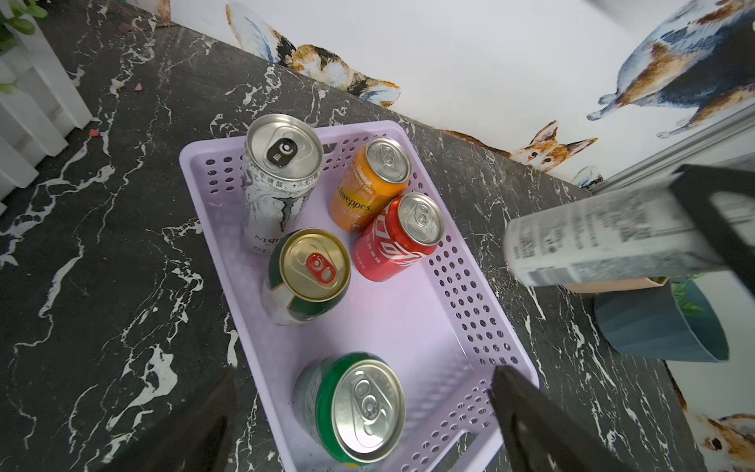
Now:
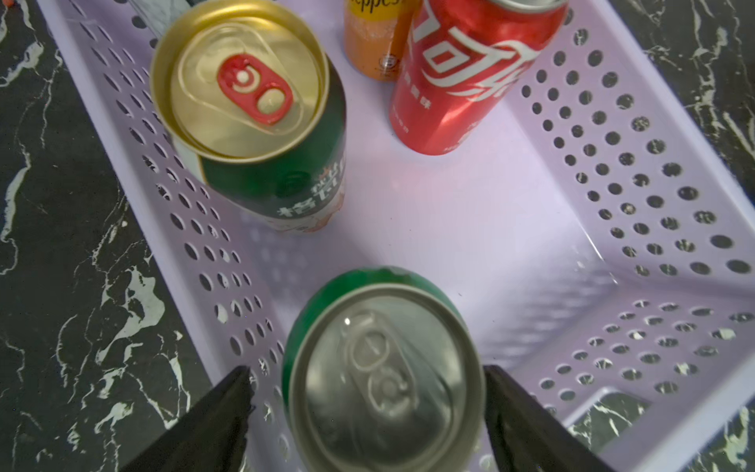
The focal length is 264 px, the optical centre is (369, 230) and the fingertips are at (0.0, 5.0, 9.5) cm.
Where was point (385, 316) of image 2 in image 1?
[368, 374]
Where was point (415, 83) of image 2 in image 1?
[373, 250]
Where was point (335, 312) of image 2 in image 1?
[349, 371]
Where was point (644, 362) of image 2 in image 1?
[479, 413]
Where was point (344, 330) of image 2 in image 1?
[352, 380]
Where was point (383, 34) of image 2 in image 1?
[356, 216]
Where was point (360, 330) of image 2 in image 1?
[358, 380]
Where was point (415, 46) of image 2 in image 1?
[376, 237]
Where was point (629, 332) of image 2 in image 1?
[475, 398]
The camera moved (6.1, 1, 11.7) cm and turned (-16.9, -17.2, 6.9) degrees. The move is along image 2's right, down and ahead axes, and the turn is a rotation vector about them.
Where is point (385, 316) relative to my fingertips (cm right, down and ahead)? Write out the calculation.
Same point in image 1: (368, 374)
Lens distortion: small
With the camera's turn undone = (368, 374) rotated by (16.9, 17.2, -6.9) degrees = (458, 284)
Disparity in x = 458 − 385 = 73 px
Pixels from centre = 458 − 369 = 89 px
Depth = (focal length × move right − pixels from centre × move ahead) / disparity = (264 × 6.1 − 89 × 11.7) / 73 = (1610.4 − 1041.3) / 73 = 569.1 / 73 = 7.8 cm
Right of the camera = (x − centre x) × depth / focal length = (385 − 369) × 7.8 / 264 = 0.5 cm
Down from the camera = (y − centre y) × depth / focal length = (316 − 230) × 7.8 / 264 = 2.5 cm
From the fingertips = (right, down, depth) − fingertips = (0.5, 2.5, 7.8) − (0.0, 5.0, 9.5) = (0.5, -2.5, -1.7) cm
Between the fingers? no
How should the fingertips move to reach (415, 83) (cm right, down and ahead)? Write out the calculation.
Same point in image 1: (373, 250)
Lens distortion: small, but non-square pixels can throw off triangulation
Depth ≈ 15.2 cm
Right of the camera ≈ 2.6 cm
Down from the camera ≈ -7.9 cm
From the fingertips = (right, down, depth) − fingertips = (2.6, -7.9, 15.2) − (0.0, 5.0, 9.5) = (2.6, -12.9, 5.7) cm
Between the fingers? no
